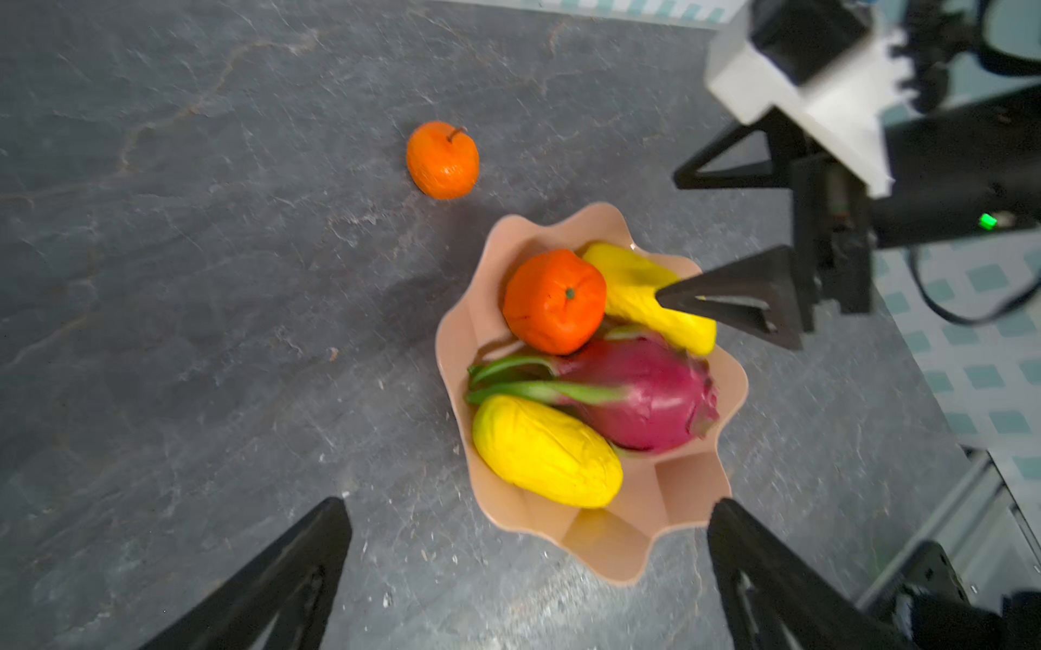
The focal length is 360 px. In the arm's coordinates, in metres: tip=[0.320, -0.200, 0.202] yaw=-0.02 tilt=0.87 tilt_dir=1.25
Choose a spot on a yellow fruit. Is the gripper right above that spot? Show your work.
Yellow fruit: at (544, 452)
Where the gripper would land: (432, 482)
Gap right in the picture ≈ 0.055 m
Gap up in the picture ≈ 0.018 m
Picture right, in the arm's axes = (cos(yaw), sin(yaw)) = (cos(-0.02), sin(-0.02)) = (1.000, -0.020)
Picture up, in the arm's axes = (-sin(yaw), cos(yaw)) = (0.020, 1.000)
Move = gap right * picture right + gap up * picture up = 0.055 * (1.000, -0.020) + 0.018 * (0.020, 1.000) = (0.055, 0.017) m
Target = tip + move = (0.320, -0.200) + (0.055, 0.017) = (0.375, -0.183) m
Distance to move = sqrt(0.055^2 + 0.017^2) = 0.058 m
Lined up (within 0.02 m)? 0.058 >= 0.02, so no
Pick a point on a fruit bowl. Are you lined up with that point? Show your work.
Fruit bowl: at (674, 483)
Where the gripper would land: (432, 482)
Gap right in the picture ≈ 0.179 m
Gap up in the picture ≈ -0.003 m
Picture right, in the arm's axes = (cos(yaw), sin(yaw)) = (cos(-0.02), sin(-0.02)) = (1.000, -0.020)
Picture up, in the arm's axes = (-sin(yaw), cos(yaw)) = (0.020, 1.000)
Move = gap right * picture right + gap up * picture up = 0.179 * (1.000, -0.020) + (-0.003) * (0.020, 1.000) = (0.179, -0.007) m
Target = tip + move = (0.320, -0.200) + (0.179, -0.007) = (0.499, -0.207) m
Distance to move = sqrt(0.179^2 + (-0.007)^2) = 0.179 m
Lined up (within 0.02 m)? 0.179 >= 0.02, so no
